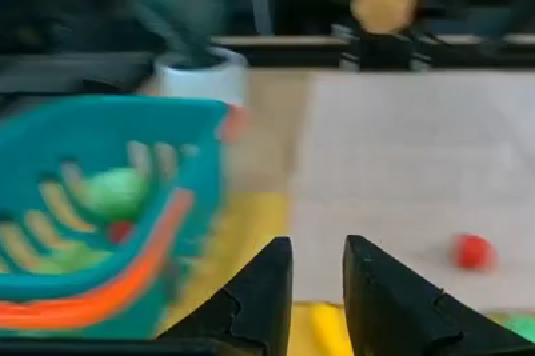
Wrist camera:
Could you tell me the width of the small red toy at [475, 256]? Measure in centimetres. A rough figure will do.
Somewhere near 3 cm.

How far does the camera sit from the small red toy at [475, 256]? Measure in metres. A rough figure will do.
0.30 m.

